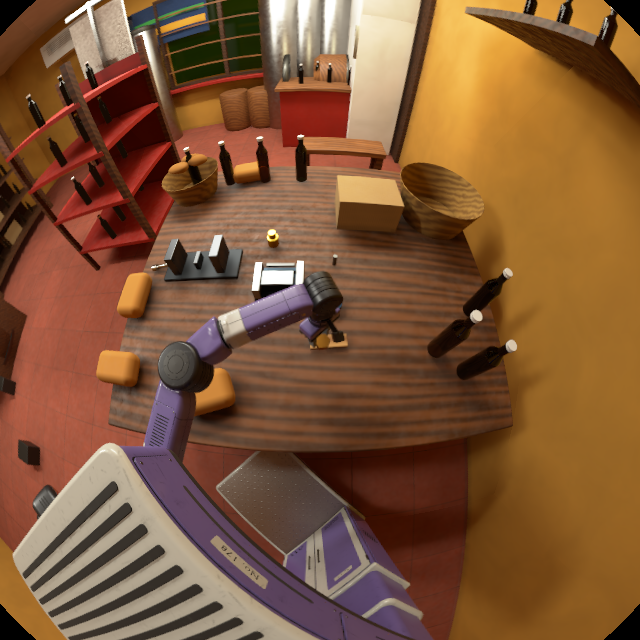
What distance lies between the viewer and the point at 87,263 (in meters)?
2.105

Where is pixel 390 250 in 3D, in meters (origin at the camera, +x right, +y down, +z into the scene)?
(0.337, -0.332, 1.170)

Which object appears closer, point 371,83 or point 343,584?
point 343,584

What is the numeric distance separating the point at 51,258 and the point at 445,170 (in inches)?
184.25

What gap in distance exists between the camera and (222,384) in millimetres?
802

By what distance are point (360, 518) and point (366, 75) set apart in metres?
3.891

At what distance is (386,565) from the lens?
1.786 ft

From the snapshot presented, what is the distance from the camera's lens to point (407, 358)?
0.950 meters

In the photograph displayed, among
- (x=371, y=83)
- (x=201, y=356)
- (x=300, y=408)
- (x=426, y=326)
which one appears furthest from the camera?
(x=371, y=83)

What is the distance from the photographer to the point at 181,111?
120.25 inches

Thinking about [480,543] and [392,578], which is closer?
[392,578]

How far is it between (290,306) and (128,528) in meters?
0.462

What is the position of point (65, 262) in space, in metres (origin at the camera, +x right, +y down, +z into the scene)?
(-3.317, -0.749, 2.125)

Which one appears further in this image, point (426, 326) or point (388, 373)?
point (426, 326)

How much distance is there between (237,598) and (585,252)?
1.395m

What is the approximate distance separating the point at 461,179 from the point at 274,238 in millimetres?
1112

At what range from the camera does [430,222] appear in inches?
43.48

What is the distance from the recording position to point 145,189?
208.1 centimetres

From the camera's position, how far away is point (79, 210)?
4.423 ft

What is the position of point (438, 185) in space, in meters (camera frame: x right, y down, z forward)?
(0.707, -0.803, 1.282)

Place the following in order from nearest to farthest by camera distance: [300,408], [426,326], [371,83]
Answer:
[300,408] < [426,326] < [371,83]

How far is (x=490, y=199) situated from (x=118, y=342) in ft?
9.898

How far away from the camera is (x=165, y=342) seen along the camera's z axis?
0.944 metres
